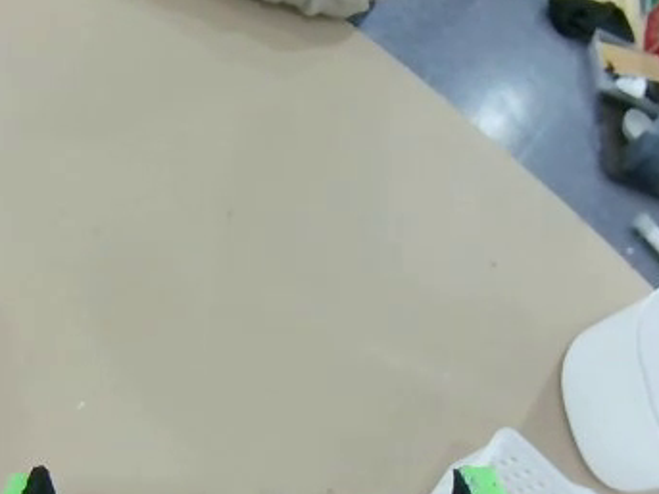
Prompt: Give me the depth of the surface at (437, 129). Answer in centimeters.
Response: Around 54.5 centimeters.

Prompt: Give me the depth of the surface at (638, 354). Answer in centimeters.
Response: Around 40.3 centimeters.

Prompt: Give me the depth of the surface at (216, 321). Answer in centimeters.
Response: Around 43.5 centimeters.

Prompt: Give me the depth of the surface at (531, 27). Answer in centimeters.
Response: Around 195.5 centimeters.

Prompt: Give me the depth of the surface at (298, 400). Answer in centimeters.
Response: Around 43.0 centimeters.

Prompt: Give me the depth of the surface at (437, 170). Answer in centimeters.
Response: Around 53.0 centimeters.

